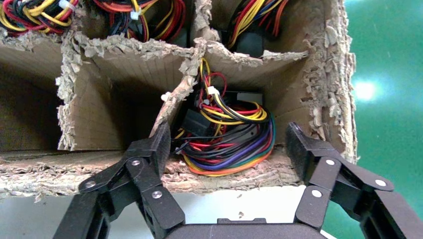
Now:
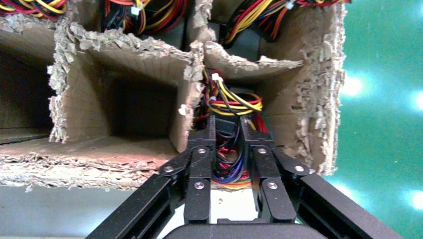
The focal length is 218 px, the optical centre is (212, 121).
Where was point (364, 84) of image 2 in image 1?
[379, 86]
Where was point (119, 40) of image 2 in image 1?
[122, 44]
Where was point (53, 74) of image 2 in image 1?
[61, 85]
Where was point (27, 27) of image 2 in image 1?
[36, 43]
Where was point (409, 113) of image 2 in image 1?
out of view
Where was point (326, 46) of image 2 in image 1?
[330, 31]
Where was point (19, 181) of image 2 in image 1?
[28, 191]
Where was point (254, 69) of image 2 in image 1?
[258, 64]
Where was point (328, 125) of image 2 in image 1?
[344, 111]
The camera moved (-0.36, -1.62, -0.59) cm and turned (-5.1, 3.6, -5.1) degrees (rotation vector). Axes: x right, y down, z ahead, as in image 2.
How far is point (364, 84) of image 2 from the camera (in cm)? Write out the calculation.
In image 1: (379, 86)
Lens distortion: small
With the camera's turn undone = (379, 86) rotated by (5.1, -3.6, 5.1) degrees = (364, 82)
Shift in y = 82 - 84 = -2 px, too small to triangulate
Depth ≈ 135.9 cm
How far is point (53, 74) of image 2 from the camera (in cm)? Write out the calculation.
In image 1: (61, 85)
Lens distortion: small
With the camera's turn undone = (61, 85) rotated by (5.1, -3.6, 5.1) degrees = (41, 47)
Shift in y = 47 - 74 = -27 px
Pixels from centre = 47 - 121 = -74 px
Depth = (focal length * move down - pixels from centre * move ahead) / shift = (218 * (-1.62) - (-74) * (-0.59)) / (-27) = (-353.16 - 43.66) / (-27) = -396.82 / (-27) = 14.7 cm
